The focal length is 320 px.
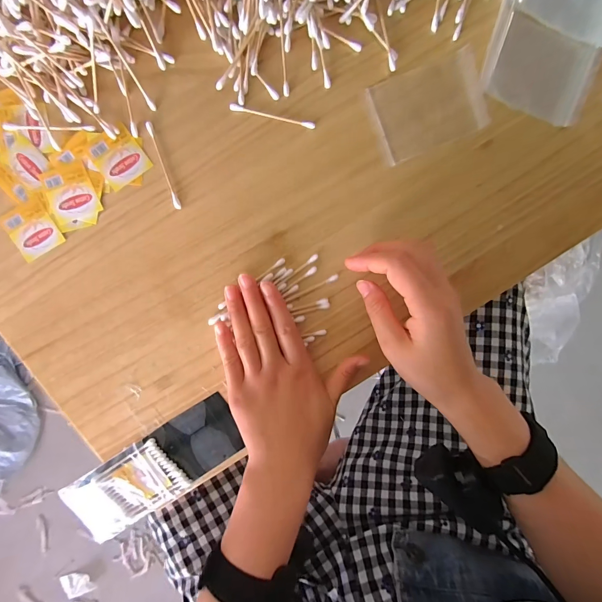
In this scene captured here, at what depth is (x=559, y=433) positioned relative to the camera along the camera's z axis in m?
1.06

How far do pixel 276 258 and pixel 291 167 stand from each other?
7.9 cm

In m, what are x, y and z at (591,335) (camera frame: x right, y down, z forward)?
(0.849, 0.101, 0.936)

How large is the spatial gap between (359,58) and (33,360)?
0.38 metres

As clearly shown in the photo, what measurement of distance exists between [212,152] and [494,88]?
0.24 metres

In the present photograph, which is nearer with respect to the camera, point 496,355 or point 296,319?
point 296,319

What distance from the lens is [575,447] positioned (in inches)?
41.10

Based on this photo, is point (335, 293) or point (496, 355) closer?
point (335, 293)

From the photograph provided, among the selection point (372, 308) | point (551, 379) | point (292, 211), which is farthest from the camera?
point (551, 379)

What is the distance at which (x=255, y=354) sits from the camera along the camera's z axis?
0.897ft

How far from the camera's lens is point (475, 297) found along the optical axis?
29.6cm

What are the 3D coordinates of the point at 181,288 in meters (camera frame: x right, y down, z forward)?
(-0.105, -0.011, 0.282)

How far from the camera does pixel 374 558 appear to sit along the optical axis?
28.2 cm

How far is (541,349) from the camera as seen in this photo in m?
0.68

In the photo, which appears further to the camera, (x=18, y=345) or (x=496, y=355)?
(x=496, y=355)

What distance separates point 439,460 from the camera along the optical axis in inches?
10.36

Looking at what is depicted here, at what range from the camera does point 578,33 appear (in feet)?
0.88

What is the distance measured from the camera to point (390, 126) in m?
0.28

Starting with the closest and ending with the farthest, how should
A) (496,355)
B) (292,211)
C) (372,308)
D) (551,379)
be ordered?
(372,308) < (292,211) < (496,355) < (551,379)

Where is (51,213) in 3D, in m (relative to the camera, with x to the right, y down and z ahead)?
(-0.208, -0.073, 0.268)

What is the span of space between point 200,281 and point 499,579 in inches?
14.29

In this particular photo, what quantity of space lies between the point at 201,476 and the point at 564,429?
48.78 inches

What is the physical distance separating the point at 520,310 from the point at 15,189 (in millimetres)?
479
